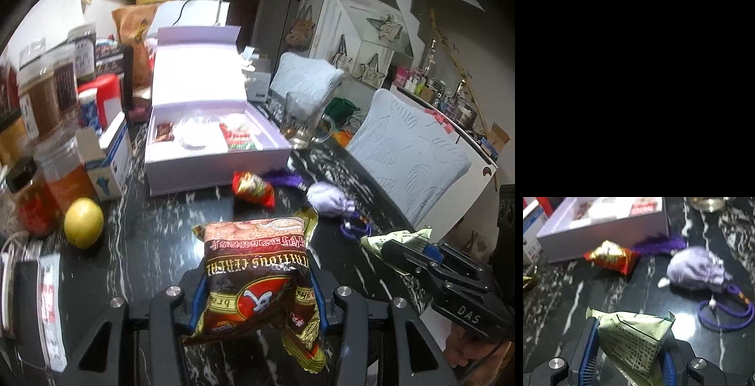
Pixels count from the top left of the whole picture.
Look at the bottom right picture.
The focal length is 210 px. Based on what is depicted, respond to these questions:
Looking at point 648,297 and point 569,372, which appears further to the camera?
point 648,297

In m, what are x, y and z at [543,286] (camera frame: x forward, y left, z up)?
(0.323, 0.159, 0.006)

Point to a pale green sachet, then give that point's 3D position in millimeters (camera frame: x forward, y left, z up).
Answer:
(635, 342), at (97, 1, -24)

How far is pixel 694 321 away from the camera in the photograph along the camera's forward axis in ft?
0.71

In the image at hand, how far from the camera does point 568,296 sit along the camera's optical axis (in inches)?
11.45

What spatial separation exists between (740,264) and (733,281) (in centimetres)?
3.3

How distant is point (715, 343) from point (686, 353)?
12.0cm

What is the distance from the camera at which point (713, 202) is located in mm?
341

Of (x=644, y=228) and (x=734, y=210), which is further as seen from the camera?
(x=734, y=210)

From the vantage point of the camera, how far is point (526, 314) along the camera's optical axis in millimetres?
286

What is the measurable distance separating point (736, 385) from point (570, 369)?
0.07 m

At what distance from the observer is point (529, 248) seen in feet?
1.22

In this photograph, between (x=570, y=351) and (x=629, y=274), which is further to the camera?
(x=629, y=274)

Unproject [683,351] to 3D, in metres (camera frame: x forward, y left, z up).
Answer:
(0.091, -0.020, -0.027)

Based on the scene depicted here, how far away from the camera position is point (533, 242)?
38.3cm

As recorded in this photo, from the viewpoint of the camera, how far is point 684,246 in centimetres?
29.9

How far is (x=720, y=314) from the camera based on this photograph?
21.4cm

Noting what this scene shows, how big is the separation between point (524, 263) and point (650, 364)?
384mm
